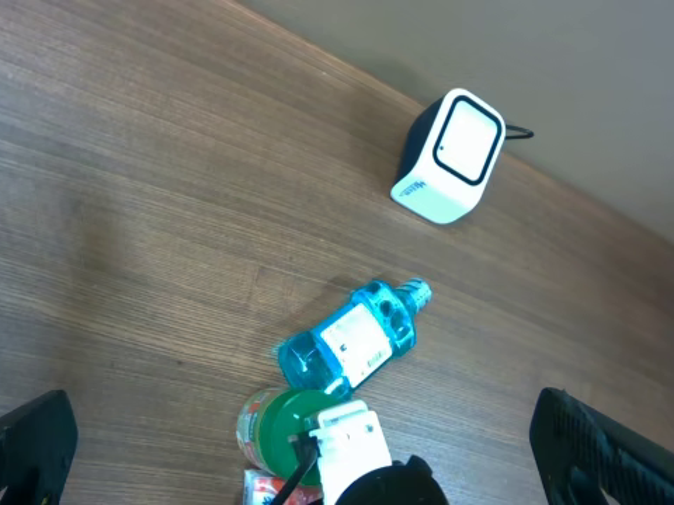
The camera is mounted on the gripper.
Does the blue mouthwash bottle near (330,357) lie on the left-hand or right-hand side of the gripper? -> Right
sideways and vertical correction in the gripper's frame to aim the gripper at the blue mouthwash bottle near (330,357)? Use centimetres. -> Right: 2.2 centimetres, then down: 18.8 centimetres
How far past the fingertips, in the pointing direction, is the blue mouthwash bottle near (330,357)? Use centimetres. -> 25.1 centimetres
